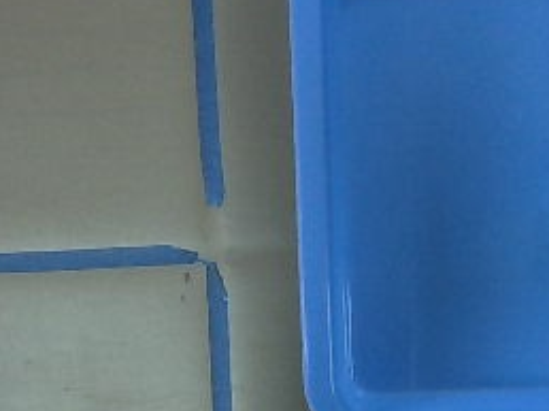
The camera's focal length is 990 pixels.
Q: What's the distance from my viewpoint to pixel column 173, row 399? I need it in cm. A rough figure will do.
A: Estimated at 49 cm.
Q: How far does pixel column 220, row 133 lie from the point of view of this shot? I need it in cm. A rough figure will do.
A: Around 50 cm.
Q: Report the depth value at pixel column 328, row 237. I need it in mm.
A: Its depth is about 463 mm.
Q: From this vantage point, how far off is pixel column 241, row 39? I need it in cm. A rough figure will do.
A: Its depth is about 50 cm.
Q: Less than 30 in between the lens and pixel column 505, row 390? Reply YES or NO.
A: YES.
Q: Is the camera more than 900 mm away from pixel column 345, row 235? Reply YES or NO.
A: NO.
